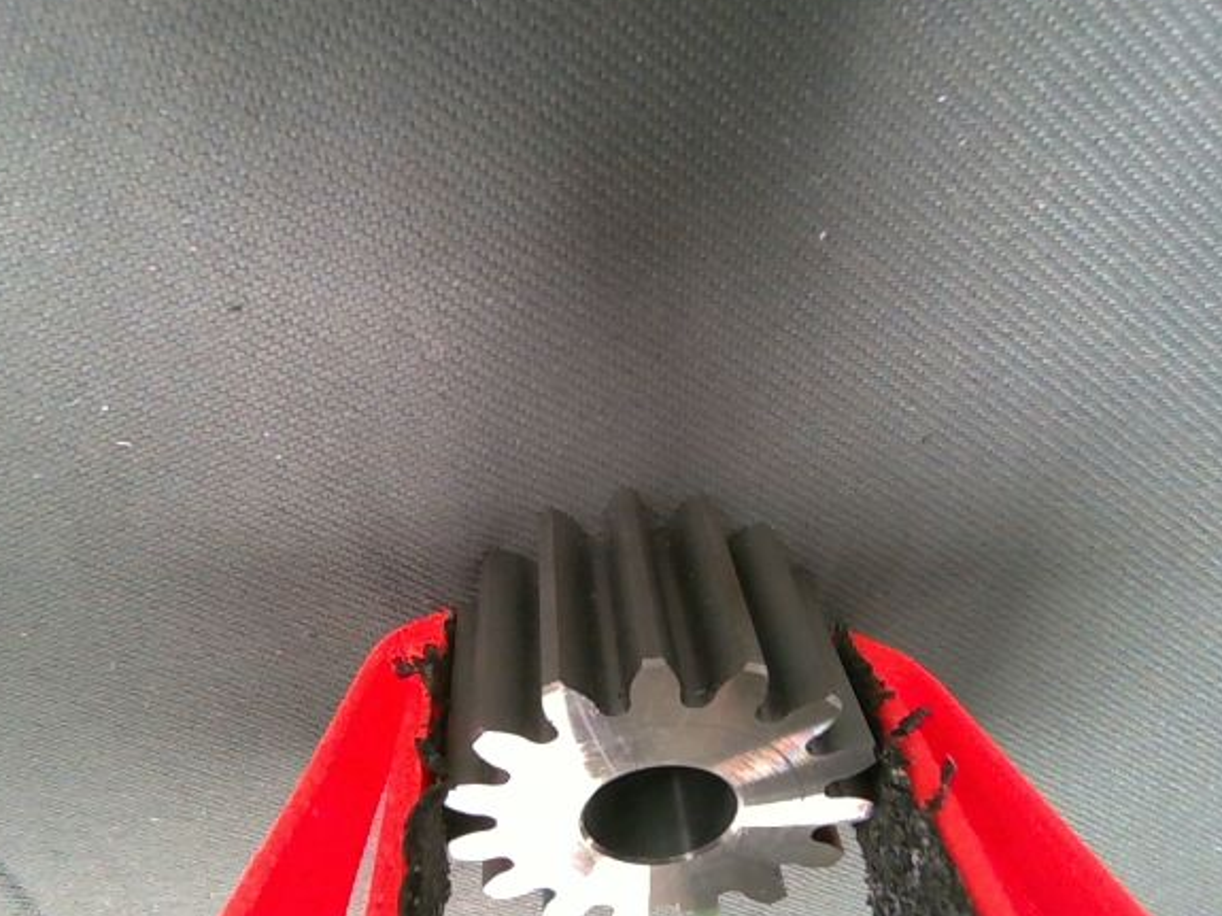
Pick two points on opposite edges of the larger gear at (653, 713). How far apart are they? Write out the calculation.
True size ≈ 4.0 cm
Endpoints: (453, 699), (867, 729)
Size in pixels = √((867 - 453)² + (729 - 699)²) = 415 px
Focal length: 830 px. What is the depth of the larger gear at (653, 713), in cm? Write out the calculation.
Depth = focal length × true size / size in pixels = 830 × 4.0 / 415 = 8.0 cm
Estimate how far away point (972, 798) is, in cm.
6.7
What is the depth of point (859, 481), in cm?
9.1
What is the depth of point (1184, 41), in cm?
6.9
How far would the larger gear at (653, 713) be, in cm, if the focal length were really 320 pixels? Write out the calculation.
Depth = focal length × true size / size in pixels = 320 × 4.0 / 415 = 3.1 cm
